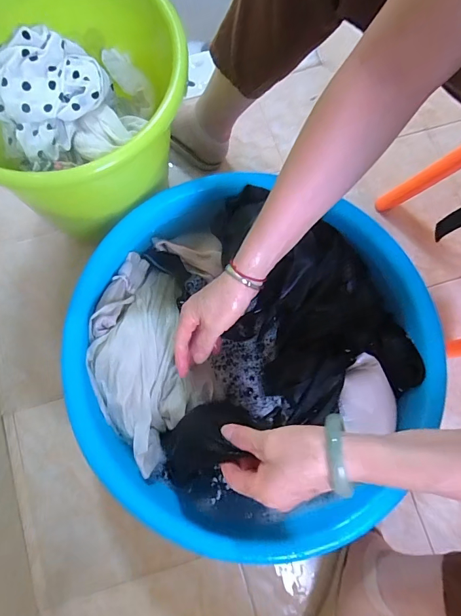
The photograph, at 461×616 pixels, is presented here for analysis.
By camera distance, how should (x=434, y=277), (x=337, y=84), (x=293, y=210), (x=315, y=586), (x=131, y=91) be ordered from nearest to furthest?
(x=337, y=84)
(x=293, y=210)
(x=131, y=91)
(x=315, y=586)
(x=434, y=277)

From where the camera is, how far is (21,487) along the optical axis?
60.6 centimetres

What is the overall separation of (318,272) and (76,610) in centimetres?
63.1

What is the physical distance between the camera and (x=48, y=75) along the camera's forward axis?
0.491m

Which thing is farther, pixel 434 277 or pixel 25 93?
pixel 434 277

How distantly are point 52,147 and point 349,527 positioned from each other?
63.6cm

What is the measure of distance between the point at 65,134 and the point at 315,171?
0.375 metres

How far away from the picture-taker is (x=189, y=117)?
643 mm

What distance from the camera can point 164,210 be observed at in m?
0.536

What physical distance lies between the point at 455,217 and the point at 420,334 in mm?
166

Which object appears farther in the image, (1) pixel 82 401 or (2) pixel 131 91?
(2) pixel 131 91

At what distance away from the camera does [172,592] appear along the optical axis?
1.971 ft

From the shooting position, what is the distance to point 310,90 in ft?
2.550

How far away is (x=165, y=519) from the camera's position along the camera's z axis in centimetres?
46.3

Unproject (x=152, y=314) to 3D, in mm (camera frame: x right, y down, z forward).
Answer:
(-111, 8, 513)

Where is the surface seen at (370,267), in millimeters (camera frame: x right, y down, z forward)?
(199, -61, 573)

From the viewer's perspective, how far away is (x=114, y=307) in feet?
1.607

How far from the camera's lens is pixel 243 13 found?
43.6 cm

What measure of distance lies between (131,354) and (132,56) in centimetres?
49.3

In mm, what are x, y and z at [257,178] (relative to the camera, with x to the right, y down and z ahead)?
(36, -190, 552)

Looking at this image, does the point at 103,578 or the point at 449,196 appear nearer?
the point at 103,578

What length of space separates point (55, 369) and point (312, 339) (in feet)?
1.404

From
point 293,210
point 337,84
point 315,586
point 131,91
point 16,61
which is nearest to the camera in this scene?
point 337,84
